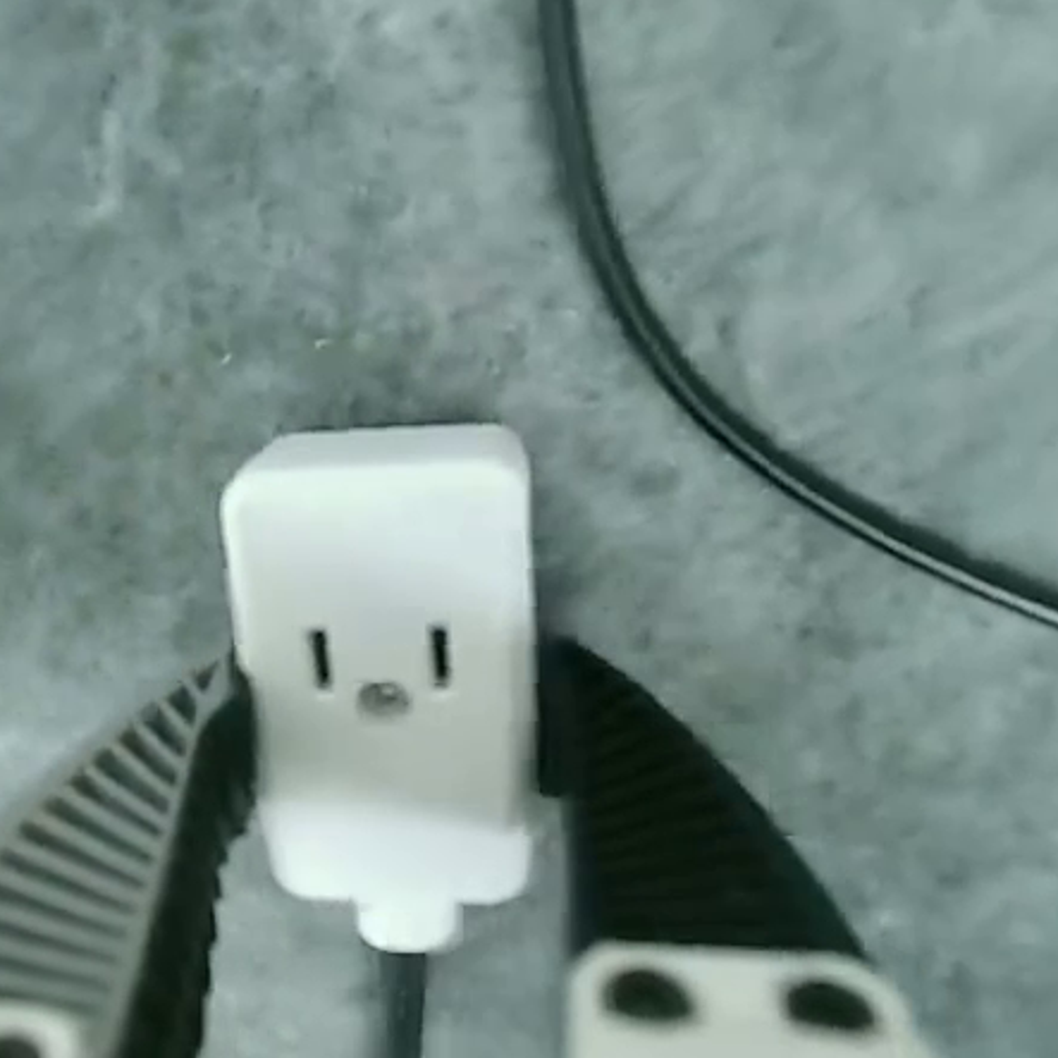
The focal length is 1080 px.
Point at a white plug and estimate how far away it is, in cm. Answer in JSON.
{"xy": [378, 540], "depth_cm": 10.5}
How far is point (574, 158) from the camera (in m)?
0.113
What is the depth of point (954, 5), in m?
0.105
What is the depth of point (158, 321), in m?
0.125
